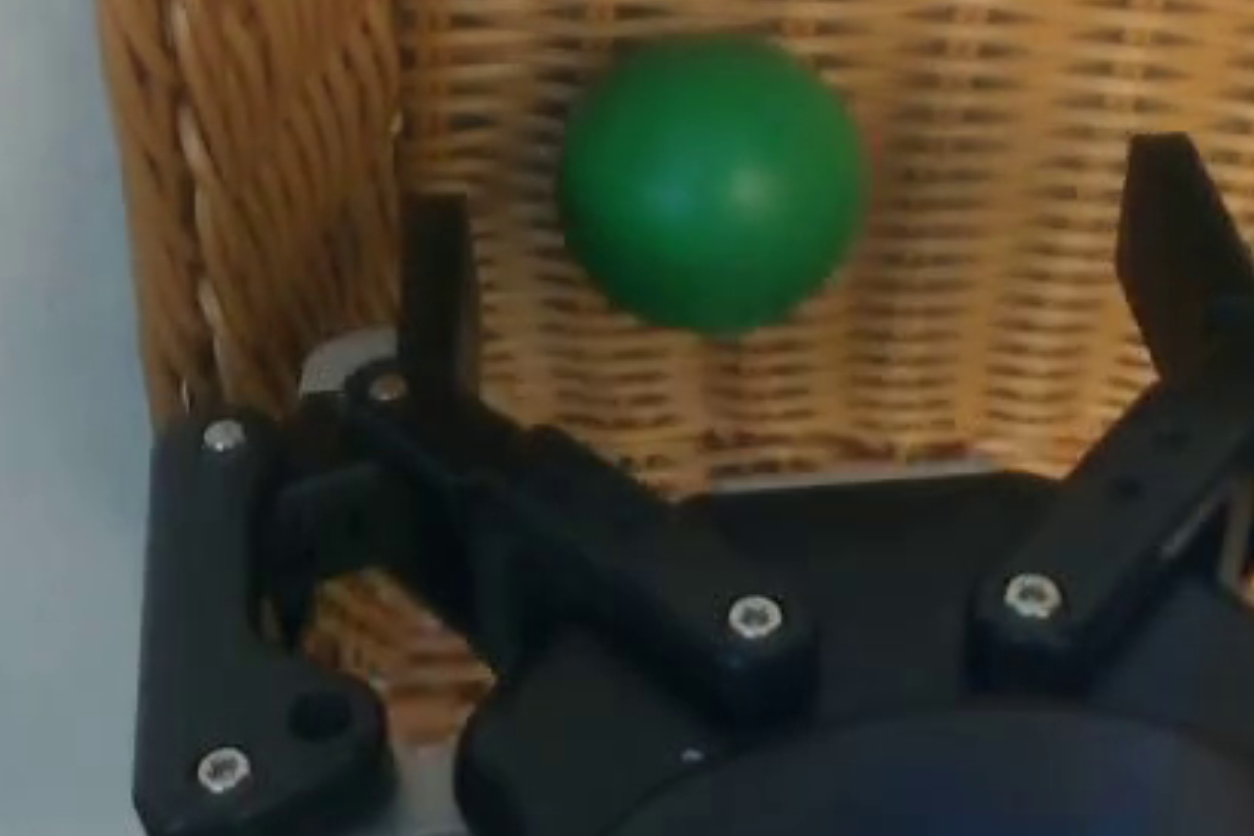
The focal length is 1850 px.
Input: Edge to edge, how wide is the green ball located at column 715, row 178 in inches? Number only.
Output: 1.8
Input: What's the camera depth reading for the brown wicker basket located at column 263, row 28 in inches? Number only.
Output: 9.5
Input: how far away is the green ball located at column 715, row 178 from the brown wicker basket located at column 263, row 28
Use inches. Number only.
Output: 2.5
Input: Work out how far the green ball located at column 715, row 178 is from the camera's viewpoint. Use inches. Number only.
Output: 10.2
